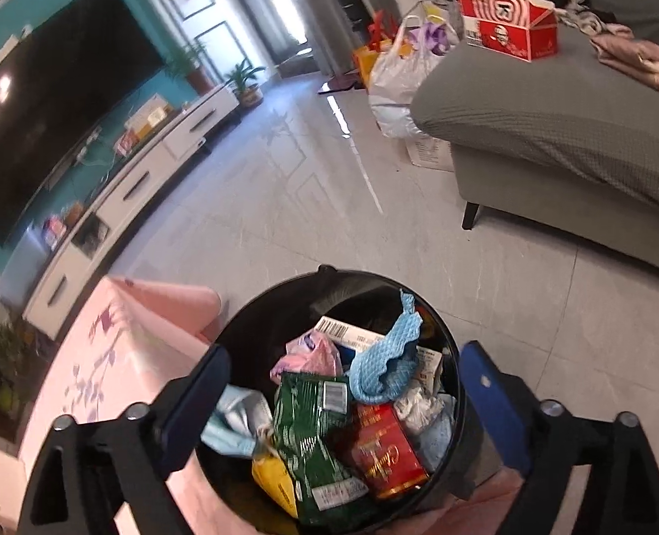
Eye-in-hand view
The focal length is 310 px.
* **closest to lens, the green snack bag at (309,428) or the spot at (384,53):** green snack bag at (309,428)
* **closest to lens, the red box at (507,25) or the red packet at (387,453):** red packet
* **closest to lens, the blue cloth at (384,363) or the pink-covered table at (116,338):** blue cloth
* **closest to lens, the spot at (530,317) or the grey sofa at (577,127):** grey sofa at (577,127)
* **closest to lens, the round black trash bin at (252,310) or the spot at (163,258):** round black trash bin at (252,310)
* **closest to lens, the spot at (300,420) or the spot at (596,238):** spot at (300,420)
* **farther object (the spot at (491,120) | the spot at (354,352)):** spot at (491,120)
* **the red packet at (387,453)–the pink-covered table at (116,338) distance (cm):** 39.4
